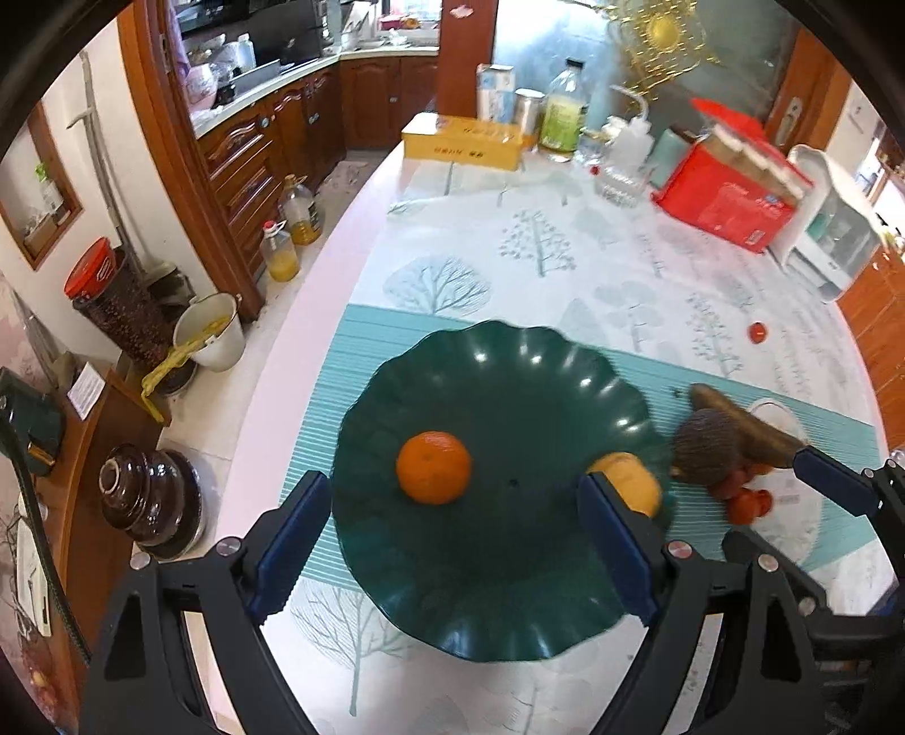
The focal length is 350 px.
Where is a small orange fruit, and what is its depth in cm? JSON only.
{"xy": [431, 463], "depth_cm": 19.9}
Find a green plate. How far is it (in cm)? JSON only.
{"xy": [491, 575], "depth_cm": 19.9}
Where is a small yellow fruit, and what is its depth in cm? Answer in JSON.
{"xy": [636, 485], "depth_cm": 18.4}
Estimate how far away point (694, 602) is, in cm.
4.9
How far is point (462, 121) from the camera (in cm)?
45.4
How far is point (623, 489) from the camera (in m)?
0.18
